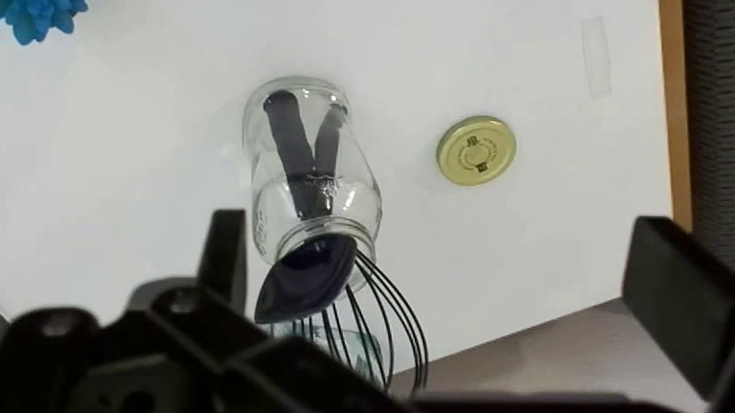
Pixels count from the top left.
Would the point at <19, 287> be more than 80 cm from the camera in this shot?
no
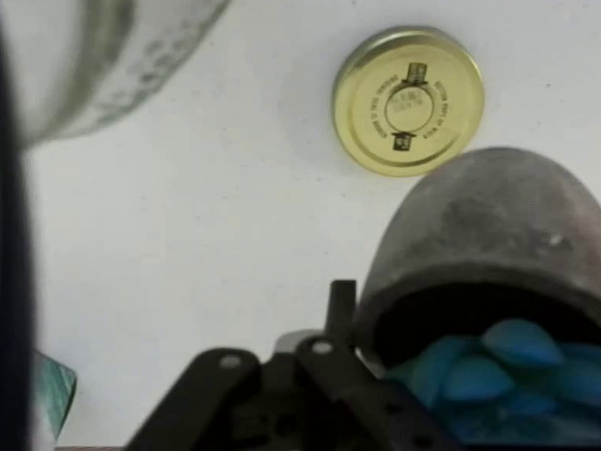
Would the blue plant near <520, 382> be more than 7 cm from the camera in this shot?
yes
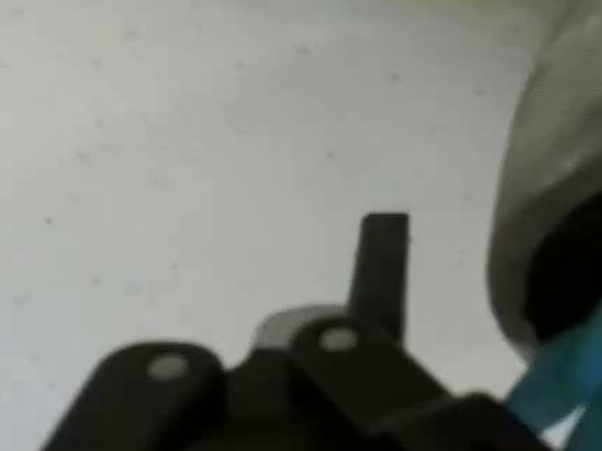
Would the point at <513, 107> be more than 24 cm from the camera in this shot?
no
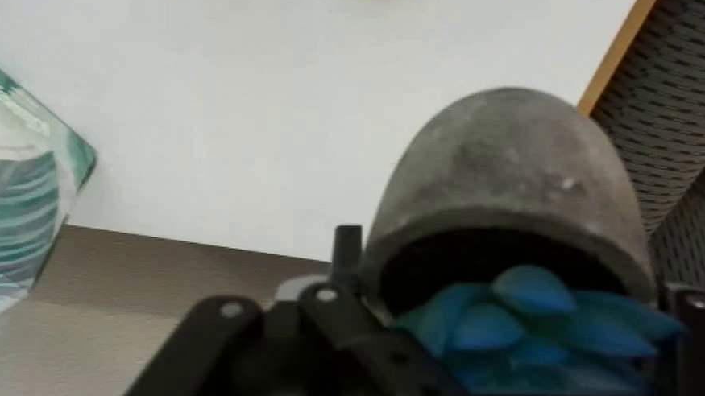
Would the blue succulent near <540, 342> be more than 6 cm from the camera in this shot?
yes
